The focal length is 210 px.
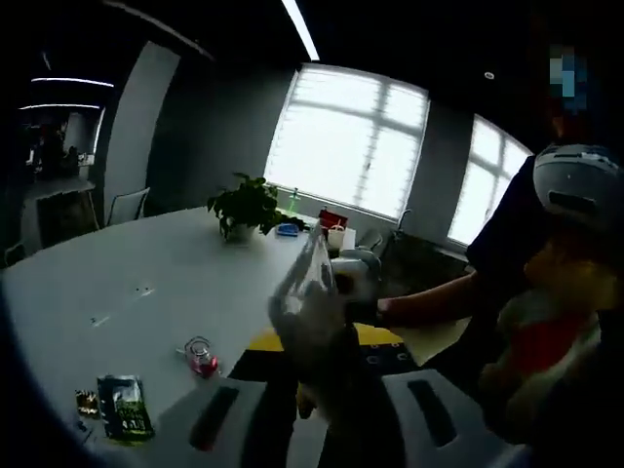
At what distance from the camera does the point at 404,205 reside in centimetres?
229.4

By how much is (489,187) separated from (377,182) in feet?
5.423

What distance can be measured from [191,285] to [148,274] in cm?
17.6

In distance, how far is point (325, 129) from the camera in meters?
2.293

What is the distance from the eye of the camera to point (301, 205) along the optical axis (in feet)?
8.244

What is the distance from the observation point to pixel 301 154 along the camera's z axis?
2413mm

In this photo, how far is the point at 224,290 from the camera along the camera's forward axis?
0.614m

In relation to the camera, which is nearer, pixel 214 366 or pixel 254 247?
pixel 214 366

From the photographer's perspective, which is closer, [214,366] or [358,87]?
[214,366]

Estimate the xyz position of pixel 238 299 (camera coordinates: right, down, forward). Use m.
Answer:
(-0.244, 0.208, 0.589)

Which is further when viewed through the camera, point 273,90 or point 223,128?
point 223,128

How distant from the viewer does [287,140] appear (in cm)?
239.8

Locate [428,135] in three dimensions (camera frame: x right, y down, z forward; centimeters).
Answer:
(136.3, -119.3, 202.7)

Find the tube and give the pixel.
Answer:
(310, 292)

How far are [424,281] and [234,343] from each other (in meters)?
2.221

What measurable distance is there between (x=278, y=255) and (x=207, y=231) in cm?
43.6

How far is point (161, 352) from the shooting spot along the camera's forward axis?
301 millimetres

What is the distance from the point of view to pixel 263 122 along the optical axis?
2.331 m
